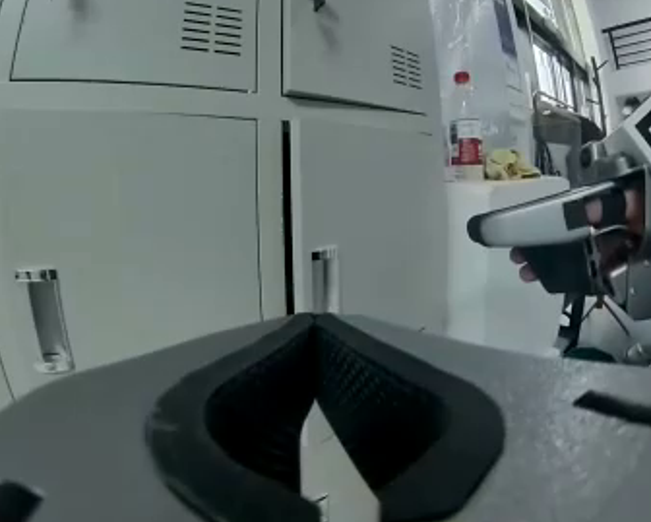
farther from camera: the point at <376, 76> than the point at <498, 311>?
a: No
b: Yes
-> a
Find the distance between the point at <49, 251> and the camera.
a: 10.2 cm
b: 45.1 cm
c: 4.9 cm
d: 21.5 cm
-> d
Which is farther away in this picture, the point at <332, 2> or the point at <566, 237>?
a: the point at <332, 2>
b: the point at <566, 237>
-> a
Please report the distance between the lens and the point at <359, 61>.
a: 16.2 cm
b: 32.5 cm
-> b
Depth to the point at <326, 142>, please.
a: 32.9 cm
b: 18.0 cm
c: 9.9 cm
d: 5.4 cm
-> a
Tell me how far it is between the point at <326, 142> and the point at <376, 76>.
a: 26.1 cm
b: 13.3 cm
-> b
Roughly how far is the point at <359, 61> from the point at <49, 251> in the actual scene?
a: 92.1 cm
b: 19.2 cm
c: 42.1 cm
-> c
